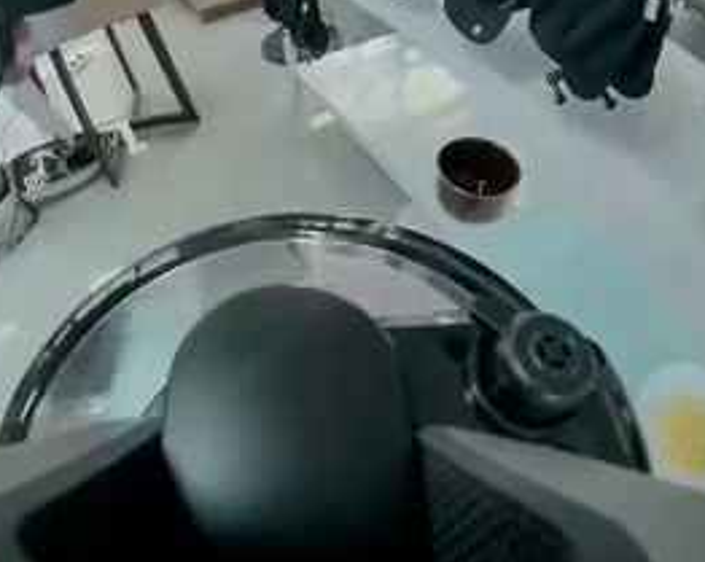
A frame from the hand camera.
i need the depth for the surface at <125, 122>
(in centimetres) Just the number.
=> 150.2
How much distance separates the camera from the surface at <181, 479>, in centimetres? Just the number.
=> 9.2
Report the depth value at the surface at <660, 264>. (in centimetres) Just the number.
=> 47.3
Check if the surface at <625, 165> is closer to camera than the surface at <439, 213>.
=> Yes.
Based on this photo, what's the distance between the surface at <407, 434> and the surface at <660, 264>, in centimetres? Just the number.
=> 53.6
